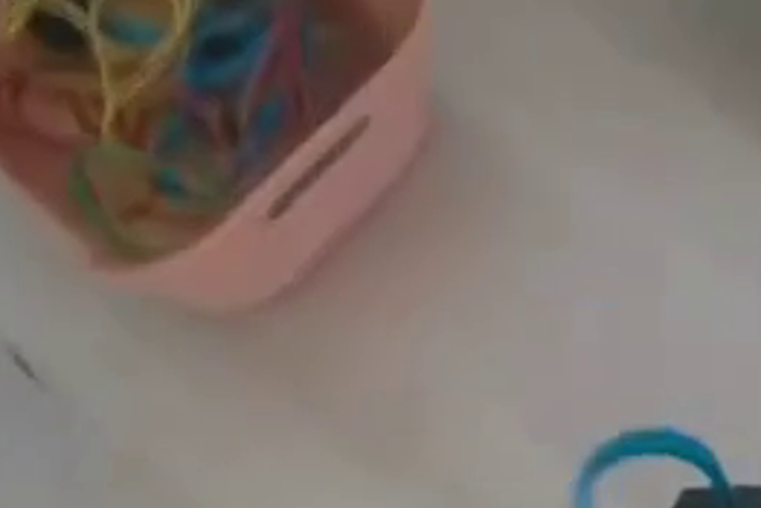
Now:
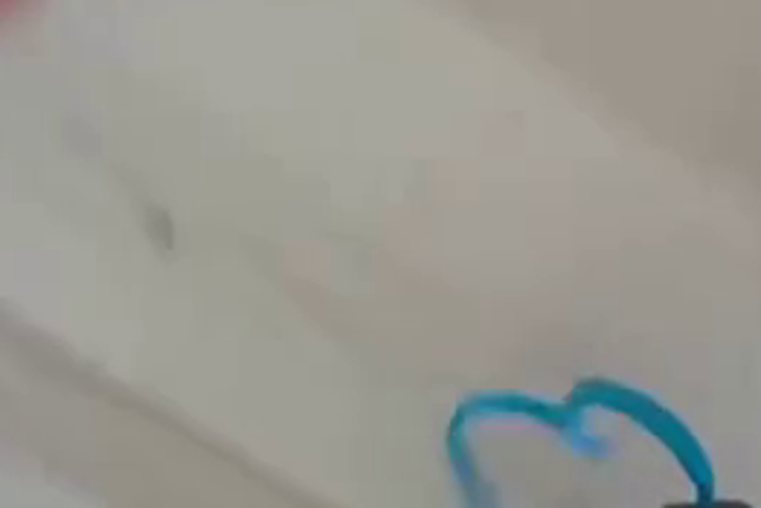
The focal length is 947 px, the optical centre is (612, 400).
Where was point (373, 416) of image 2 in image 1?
out of view
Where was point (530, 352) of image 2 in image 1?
out of view
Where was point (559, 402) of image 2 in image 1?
out of view
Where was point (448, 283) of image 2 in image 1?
out of view
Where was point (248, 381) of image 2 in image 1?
out of view
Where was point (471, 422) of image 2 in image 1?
out of view
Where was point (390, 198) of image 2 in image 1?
out of view
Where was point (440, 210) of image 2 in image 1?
out of view
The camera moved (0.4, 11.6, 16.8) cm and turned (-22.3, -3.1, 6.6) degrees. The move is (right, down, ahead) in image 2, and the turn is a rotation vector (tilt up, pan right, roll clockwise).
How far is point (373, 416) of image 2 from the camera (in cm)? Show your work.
In image 1: out of view, so can't triangulate
Depth ≈ 18.0 cm
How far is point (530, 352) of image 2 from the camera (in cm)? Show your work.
In image 1: out of view, so can't triangulate
Depth ≈ 17.7 cm
